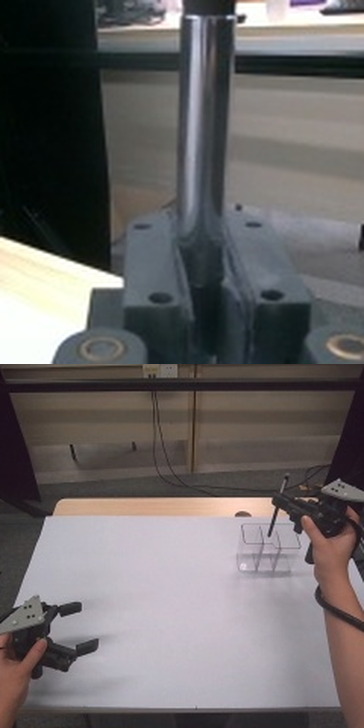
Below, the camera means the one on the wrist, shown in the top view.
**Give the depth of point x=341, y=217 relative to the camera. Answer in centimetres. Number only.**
151.0

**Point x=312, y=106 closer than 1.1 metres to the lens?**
No.

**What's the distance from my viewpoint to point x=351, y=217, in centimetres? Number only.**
149.5

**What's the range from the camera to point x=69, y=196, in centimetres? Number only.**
151.2

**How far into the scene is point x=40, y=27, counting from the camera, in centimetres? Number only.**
139.8

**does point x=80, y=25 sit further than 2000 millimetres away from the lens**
No.

